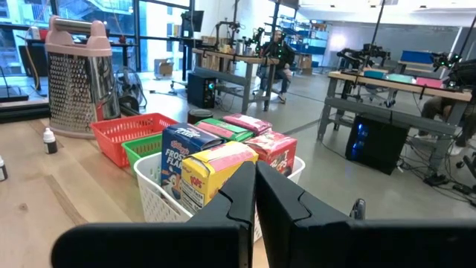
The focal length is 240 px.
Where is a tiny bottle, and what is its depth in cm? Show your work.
Location: (48, 135)
Edge pixels: (47, 128), (51, 153)
Apparent span = sqrt((51 - 47)**2 + (153 - 128)**2) = 25 px
True span ~ 4.9 cm
Distance from the camera = focal length * true span / apparent span = 240 * 4.9 / 25 = 47.0 cm
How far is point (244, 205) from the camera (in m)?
0.066
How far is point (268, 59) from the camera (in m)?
2.632
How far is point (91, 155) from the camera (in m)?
0.464
